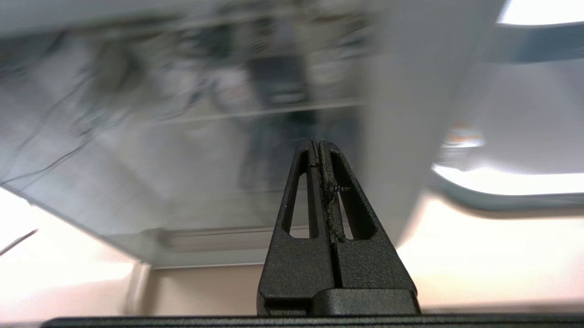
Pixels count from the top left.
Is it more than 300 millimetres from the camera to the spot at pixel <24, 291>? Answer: yes
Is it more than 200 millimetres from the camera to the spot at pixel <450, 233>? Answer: yes
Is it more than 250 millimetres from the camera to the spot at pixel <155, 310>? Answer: yes
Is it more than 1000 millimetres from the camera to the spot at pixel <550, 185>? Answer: no
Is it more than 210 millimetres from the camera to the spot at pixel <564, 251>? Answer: yes
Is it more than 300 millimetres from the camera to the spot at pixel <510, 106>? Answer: yes
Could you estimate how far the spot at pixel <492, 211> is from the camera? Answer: 449 millimetres
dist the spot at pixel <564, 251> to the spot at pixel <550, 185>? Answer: 94 millimetres
